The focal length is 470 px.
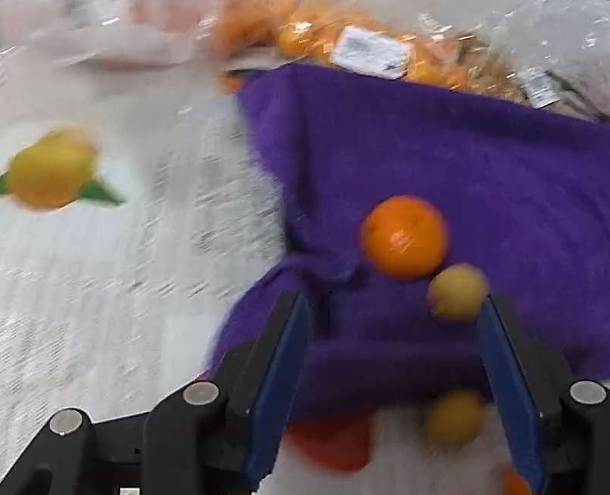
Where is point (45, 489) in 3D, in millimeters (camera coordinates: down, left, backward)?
(43, 47, -65)

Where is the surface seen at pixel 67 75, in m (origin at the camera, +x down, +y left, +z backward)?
(-0.116, 0.179, -0.295)

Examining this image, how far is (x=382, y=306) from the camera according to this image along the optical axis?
0.724ft

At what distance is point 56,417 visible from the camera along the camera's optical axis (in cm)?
7.7

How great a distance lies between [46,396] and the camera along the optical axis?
16.7 centimetres

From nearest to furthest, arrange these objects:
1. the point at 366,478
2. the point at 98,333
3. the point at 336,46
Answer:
the point at 366,478 → the point at 98,333 → the point at 336,46

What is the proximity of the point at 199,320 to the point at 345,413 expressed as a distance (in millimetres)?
74

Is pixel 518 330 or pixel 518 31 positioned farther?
pixel 518 31

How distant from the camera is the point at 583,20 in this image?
15.18 inches

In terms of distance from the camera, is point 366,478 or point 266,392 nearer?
point 266,392

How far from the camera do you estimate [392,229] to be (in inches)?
8.51

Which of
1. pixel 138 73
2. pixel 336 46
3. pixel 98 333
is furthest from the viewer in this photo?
pixel 336 46

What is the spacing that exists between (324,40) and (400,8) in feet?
0.257

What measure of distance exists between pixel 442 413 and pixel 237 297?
0.340ft

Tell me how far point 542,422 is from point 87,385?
170 millimetres

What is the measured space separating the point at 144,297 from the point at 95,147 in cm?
10.8

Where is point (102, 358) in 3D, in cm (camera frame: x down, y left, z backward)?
(4.9, 8.7, -18.4)

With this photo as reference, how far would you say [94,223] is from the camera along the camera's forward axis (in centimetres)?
22.7

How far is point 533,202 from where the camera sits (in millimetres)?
293

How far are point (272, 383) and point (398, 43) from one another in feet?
1.099

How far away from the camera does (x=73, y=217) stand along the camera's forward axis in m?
0.226

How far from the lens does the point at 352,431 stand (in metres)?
0.184
